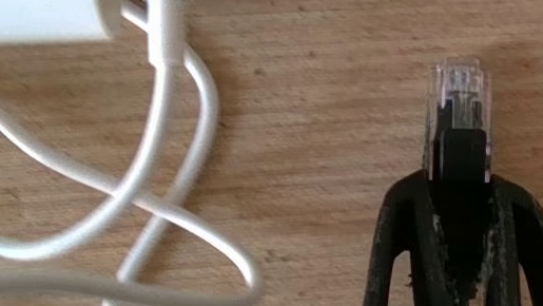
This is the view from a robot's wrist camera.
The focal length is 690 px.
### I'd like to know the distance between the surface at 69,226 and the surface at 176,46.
roughly 0.043 m

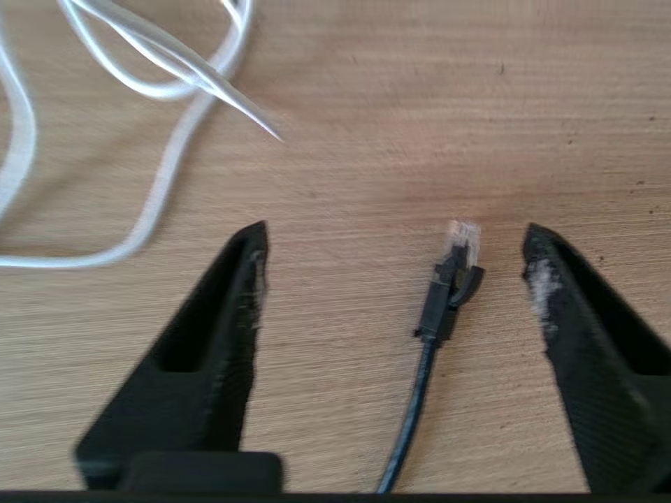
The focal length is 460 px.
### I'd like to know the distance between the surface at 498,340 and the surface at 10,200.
roughly 0.171 m

